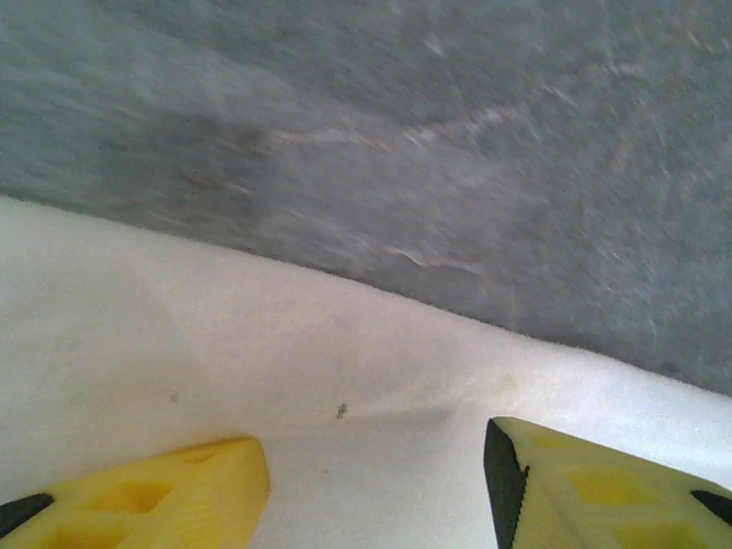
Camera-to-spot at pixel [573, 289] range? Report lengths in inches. Estimated at 4.5 inches.
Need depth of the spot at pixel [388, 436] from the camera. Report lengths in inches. Maybe 4.0 inches.
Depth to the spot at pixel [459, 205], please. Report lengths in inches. I'd say 3.8 inches.
